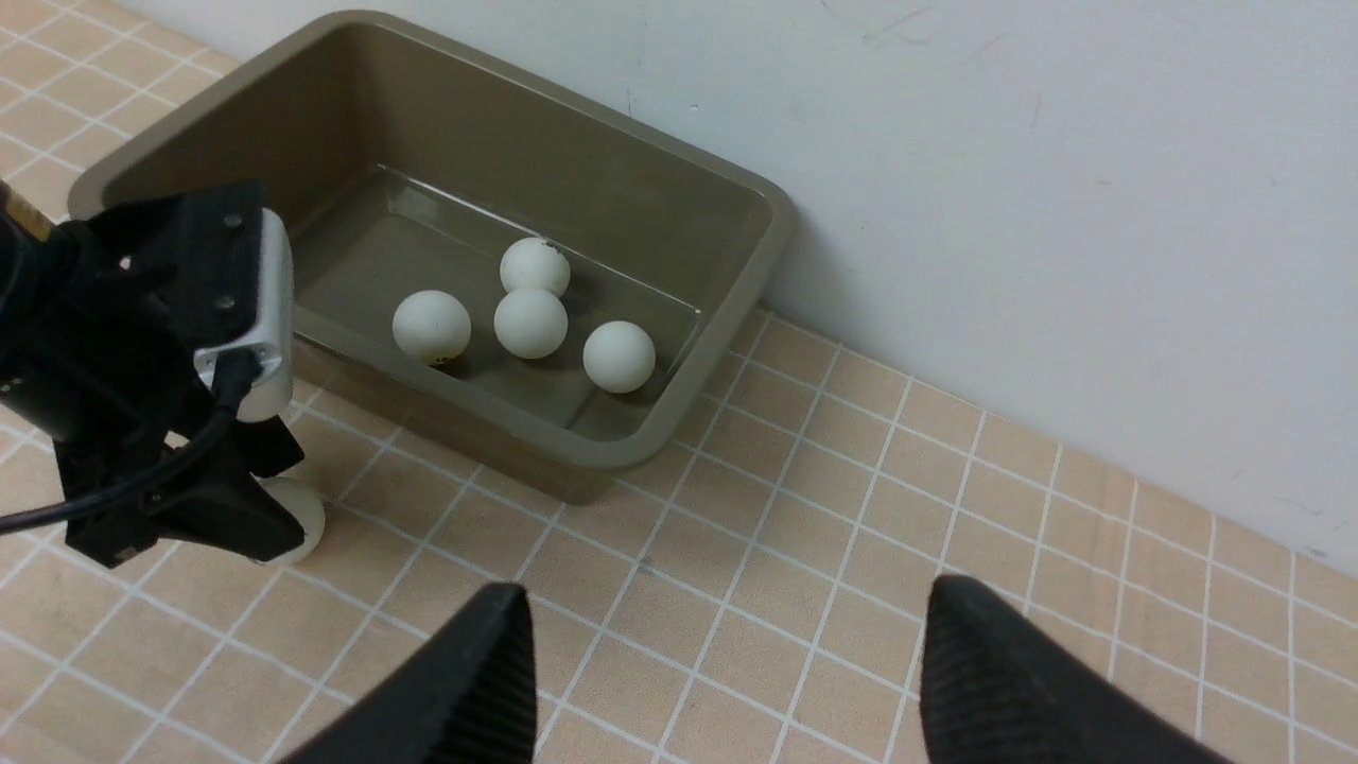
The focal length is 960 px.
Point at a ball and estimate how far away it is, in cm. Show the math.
Location: (620, 348)
Endpoints: (582, 357), (655, 357)
Span in pixels = 655 - 582 = 73 px
Actual span ~ 4.0 cm
Depth = focal length * actual span / span in pixels = 960 * 4.0 / 73 = 52.6 cm
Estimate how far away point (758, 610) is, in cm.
47.8
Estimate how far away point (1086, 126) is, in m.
0.461
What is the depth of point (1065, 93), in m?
0.455
